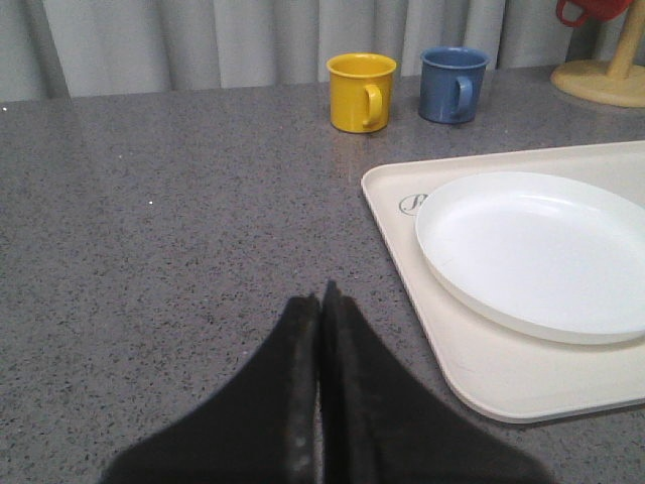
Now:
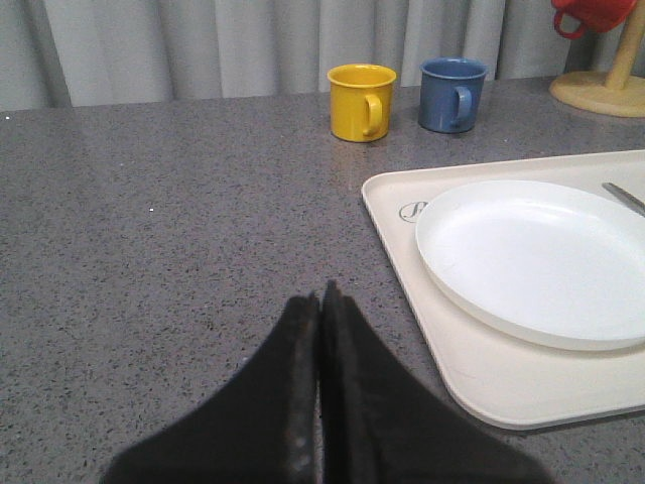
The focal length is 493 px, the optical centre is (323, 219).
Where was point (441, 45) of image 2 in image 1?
[442, 34]
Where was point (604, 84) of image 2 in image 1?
[605, 73]
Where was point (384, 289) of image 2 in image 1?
[384, 283]
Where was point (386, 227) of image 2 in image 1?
[386, 219]
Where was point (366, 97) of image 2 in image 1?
[365, 87]
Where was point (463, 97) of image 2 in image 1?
[463, 87]
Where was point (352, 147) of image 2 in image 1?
[351, 138]
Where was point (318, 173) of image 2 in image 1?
[318, 165]
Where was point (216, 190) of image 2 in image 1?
[215, 182]
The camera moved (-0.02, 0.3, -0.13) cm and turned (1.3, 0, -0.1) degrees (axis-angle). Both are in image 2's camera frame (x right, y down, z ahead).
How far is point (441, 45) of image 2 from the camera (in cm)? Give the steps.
Match in image 1: (442, 34)
Lens distortion: small
Corrected for the turn = (442, 34) rotated by (-1.3, 0, 0.1) degrees = (441, 47)
Disparity in y = 47 - 45 = 2 px, too small to triangulate
Depth by eye ≈ 72.4 cm
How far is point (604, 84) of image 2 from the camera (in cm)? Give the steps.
Match in image 1: (605, 73)
Lens distortion: small
Corrected for the turn = (605, 73) rotated by (-1.3, 0, 0.1) degrees = (603, 86)
Disparity in y = 86 - 84 = 2 px, too small to triangulate
Depth by eye ≈ 69.8 cm
